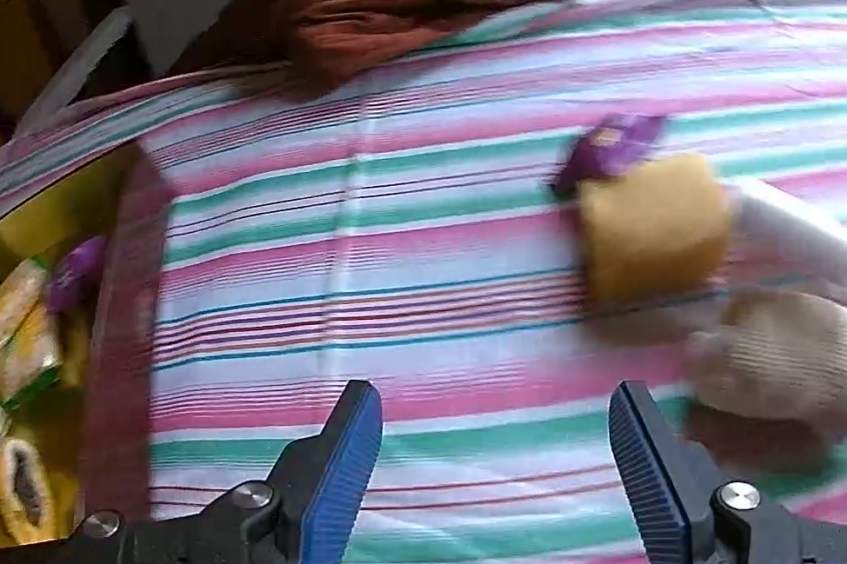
Q: For the red cloth @ (334,24), the stationary target, which direction must the purple packet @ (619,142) be moved horizontally in the image?
A: Left.
Q: Judging by the image, which way, down or up, should the red cloth @ (334,24) go to reach the purple packet?
A: Down.
